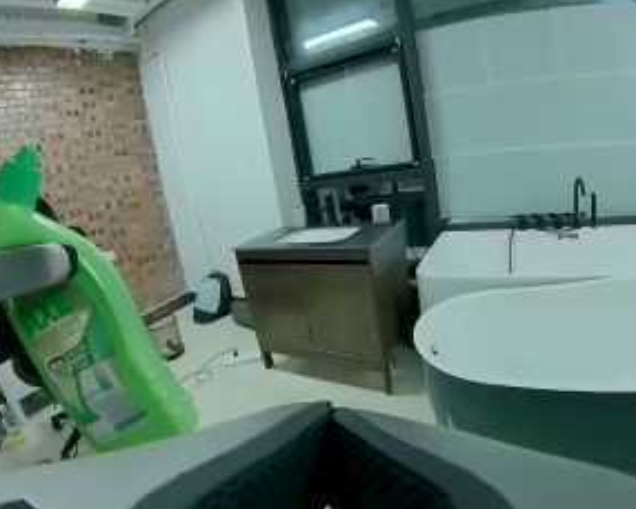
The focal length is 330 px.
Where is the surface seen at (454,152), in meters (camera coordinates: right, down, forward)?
(0.823, -0.619, 1.879)

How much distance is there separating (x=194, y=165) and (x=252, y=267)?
1391 mm

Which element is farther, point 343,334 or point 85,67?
point 85,67

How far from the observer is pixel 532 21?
1.402m

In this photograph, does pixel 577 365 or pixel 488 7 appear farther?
pixel 488 7

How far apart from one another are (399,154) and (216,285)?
1749 millimetres

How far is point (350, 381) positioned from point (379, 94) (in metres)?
1.706

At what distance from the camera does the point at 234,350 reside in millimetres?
2151

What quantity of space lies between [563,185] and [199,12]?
2729 millimetres

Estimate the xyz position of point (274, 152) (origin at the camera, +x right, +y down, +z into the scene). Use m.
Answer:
(-0.296, -0.687, 2.196)

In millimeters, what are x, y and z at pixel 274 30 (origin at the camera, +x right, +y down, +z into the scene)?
(-328, -1609, 2131)

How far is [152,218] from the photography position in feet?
9.401

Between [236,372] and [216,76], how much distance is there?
2.000 m

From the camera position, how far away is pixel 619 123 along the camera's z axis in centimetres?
134.0

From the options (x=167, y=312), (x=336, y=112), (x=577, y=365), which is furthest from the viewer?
(x=167, y=312)

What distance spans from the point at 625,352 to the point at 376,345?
0.984 m

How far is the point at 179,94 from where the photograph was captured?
8.062ft

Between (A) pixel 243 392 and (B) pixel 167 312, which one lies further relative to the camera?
(B) pixel 167 312

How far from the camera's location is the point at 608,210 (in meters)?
1.506

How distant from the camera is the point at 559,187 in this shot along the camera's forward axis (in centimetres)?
162.1

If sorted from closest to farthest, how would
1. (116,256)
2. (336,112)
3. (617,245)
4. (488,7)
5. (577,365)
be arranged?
(577,365) → (617,245) → (488,7) → (336,112) → (116,256)

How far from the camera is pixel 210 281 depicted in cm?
273.7

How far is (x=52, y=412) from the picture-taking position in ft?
5.441
